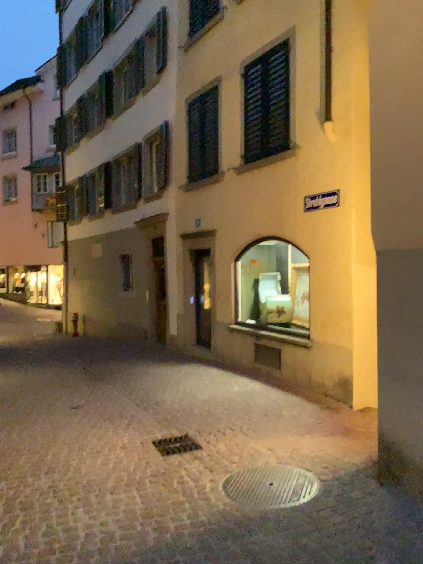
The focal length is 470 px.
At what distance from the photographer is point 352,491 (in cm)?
329

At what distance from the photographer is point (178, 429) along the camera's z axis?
495cm

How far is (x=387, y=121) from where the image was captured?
10.5ft

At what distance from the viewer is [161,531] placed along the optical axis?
2.87 metres

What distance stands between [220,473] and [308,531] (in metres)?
1.08

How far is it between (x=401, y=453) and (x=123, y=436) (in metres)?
2.77

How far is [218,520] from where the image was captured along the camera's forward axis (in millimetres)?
2996

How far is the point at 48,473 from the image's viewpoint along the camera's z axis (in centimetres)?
380

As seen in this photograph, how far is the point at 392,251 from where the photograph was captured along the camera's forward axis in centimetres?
330

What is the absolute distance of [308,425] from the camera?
191 inches

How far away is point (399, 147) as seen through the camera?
3.15 m

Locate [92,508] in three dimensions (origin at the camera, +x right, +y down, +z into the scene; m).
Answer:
(-0.80, 1.59, 3.17)

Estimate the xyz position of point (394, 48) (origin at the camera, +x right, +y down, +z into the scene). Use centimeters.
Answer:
(121, -150, 308)

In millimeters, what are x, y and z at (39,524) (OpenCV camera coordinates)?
(-1086, 1579, 2965)
